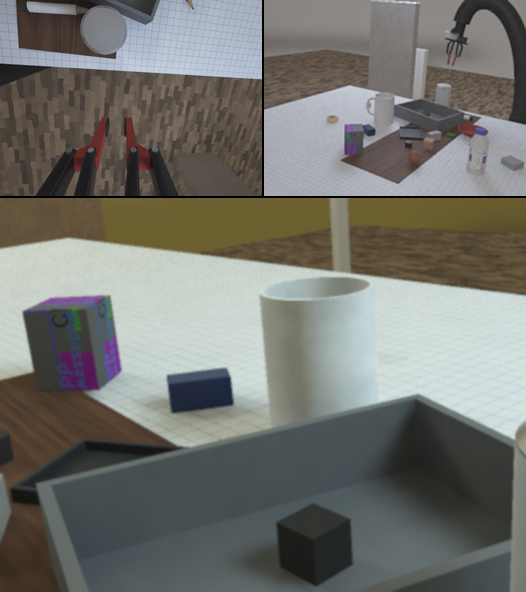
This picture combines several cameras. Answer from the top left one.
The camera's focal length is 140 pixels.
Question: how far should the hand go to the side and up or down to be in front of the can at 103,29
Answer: Roughly 2.1 cm to the left and 9.9 cm up.

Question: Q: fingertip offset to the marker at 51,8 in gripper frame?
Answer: Roughly 13.3 cm to the left, 14.7 cm up and 16.3 cm forward.

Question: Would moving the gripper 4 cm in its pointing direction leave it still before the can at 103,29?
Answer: Yep

